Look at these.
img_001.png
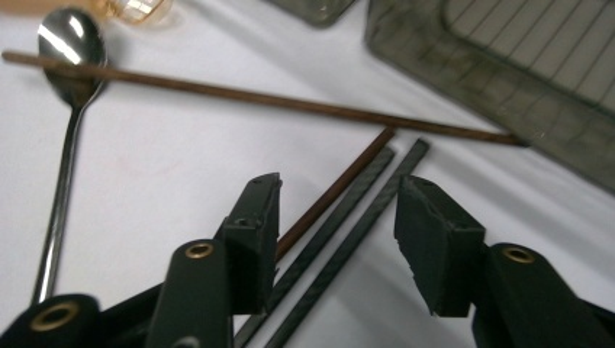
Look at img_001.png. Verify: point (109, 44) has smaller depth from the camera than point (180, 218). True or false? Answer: False
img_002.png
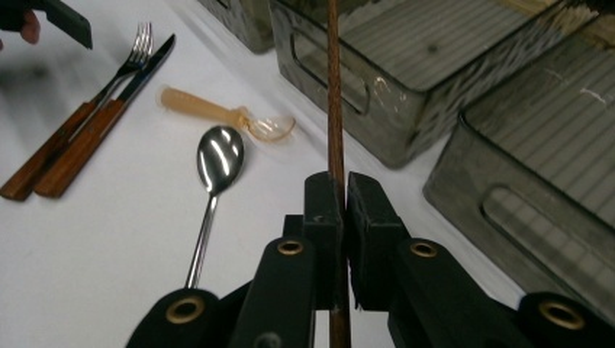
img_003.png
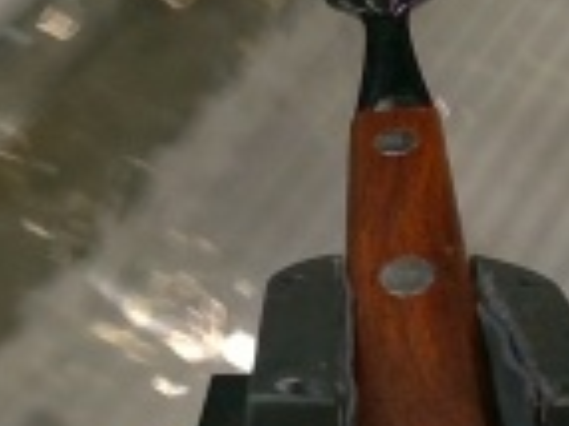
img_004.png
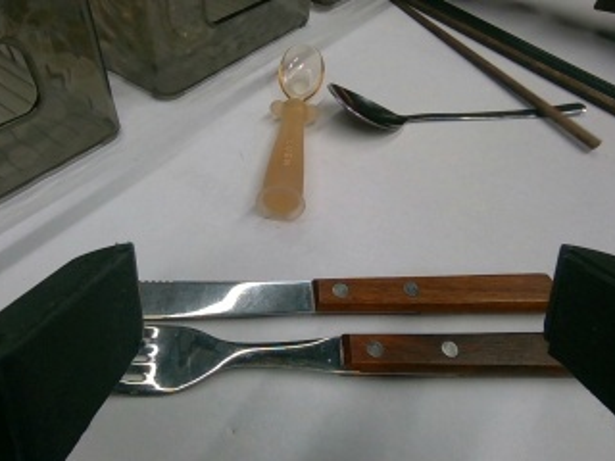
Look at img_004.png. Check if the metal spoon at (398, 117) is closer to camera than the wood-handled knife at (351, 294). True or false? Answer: False
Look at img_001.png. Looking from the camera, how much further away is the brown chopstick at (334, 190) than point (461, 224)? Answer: Around 6.1 cm
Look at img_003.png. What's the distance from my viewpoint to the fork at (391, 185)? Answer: Around 11.2 cm
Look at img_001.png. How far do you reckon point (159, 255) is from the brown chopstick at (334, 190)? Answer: Around 7.4 cm
